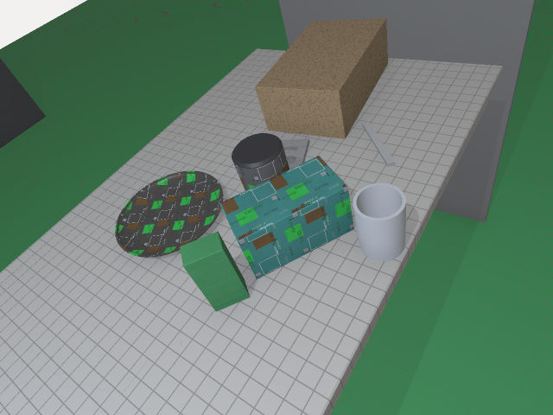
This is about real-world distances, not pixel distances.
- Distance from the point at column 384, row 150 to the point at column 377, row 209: 6.3 in
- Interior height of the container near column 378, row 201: 3.0 in
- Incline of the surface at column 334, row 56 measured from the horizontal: 0 degrees
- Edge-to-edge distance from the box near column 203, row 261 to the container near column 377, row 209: 6.2 in
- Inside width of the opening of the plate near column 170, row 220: 7.2 in
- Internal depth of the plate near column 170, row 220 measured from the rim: 0.5 in
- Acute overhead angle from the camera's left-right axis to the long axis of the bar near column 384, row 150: 80 degrees
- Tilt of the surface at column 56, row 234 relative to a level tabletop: 0 degrees
